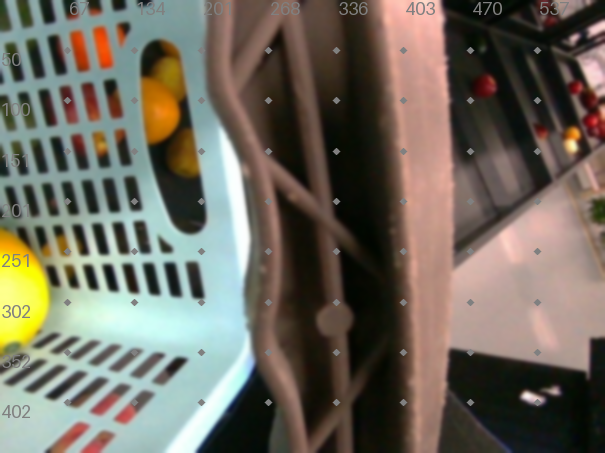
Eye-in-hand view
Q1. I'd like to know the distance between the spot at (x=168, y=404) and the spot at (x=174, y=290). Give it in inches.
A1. Approximately 2.6 in.

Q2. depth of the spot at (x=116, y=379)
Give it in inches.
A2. Approximately 9.4 in.

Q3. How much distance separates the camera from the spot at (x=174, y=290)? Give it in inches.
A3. Approximately 10.3 in.

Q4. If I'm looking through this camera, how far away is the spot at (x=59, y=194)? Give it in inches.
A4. Approximately 10.5 in.

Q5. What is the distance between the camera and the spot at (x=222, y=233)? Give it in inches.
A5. Approximately 9.3 in.

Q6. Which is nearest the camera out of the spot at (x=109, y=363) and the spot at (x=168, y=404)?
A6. The spot at (x=168, y=404).

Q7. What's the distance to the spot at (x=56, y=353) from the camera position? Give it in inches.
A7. Approximately 10.7 in.

